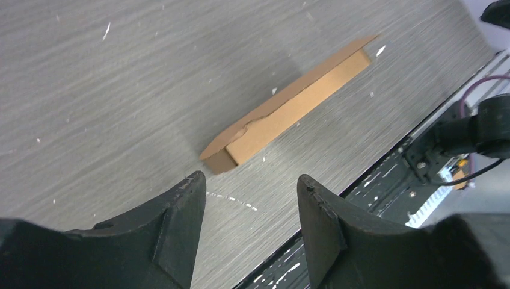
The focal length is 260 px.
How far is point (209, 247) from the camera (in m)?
0.340
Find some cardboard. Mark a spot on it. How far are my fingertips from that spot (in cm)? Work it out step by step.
Where the fingertips would meet: pixel (250, 177), depth ≈ 14.9 cm
Cardboard: pixel (239, 141), depth ≈ 23.1 cm
Forward = object depth - fingertip depth = 23.1 - 14.9 = 8.2 cm
Right of the fingertips ≈ -1.1 cm
Down from the fingertips ≈ -2.2 cm
Straight-line distance = √(forward² + right² + down²) = √(8.2² + (-1.1)² + (-2.2)²) = 8.6 cm
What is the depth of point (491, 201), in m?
0.502
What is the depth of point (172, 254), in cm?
8.9
